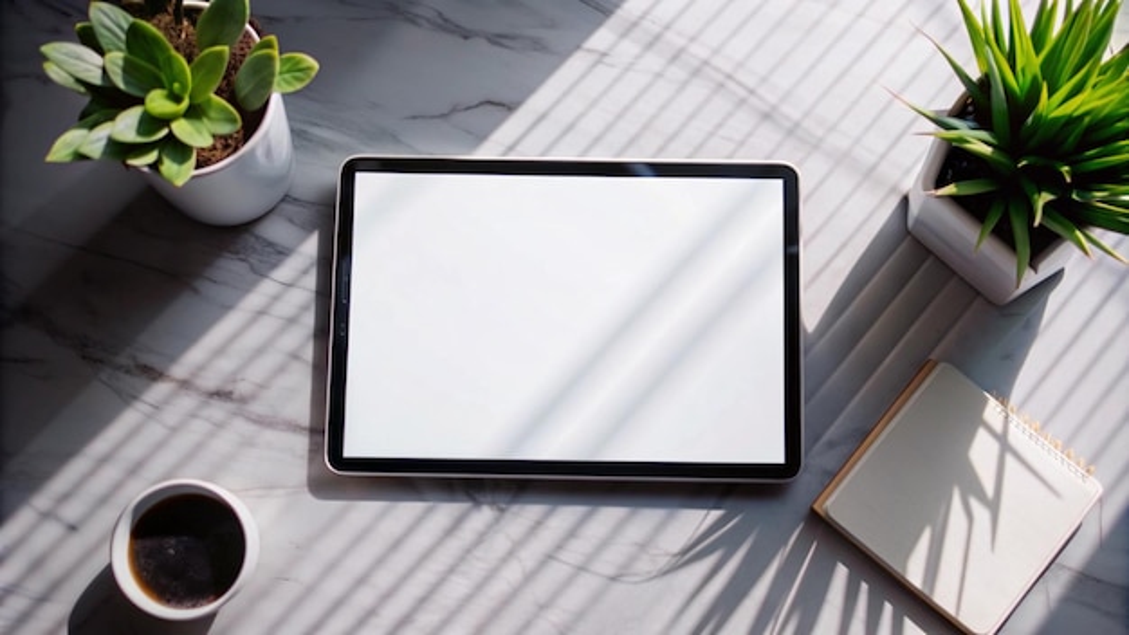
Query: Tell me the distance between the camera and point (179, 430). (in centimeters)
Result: 86.8
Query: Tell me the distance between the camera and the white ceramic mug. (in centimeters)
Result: 82.8
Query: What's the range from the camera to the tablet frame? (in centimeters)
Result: 84.7
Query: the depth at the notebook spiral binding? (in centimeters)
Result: 86.2
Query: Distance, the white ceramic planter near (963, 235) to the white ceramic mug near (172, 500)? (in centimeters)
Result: 42.7
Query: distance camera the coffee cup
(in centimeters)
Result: 82.7
